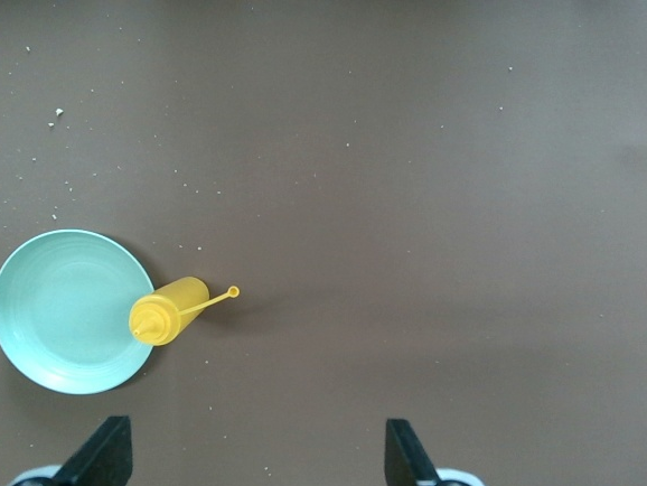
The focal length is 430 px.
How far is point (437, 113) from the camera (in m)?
0.508
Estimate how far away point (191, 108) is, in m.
0.506
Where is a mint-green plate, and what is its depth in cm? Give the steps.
Pixel: (66, 290)
Edges: (70, 393), (73, 230)
Apparent span = sqrt((73 - 70)^2 + (393 - 230)^2) = 163 px
Real span ≈ 19.7 cm
Distance from the camera = focal length * real span / apparent span = 430 * 19.7 / 163 = 52.0 cm
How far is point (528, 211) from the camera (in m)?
0.521
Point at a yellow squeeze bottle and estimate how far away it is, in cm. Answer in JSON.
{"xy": [162, 312], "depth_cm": 38.3}
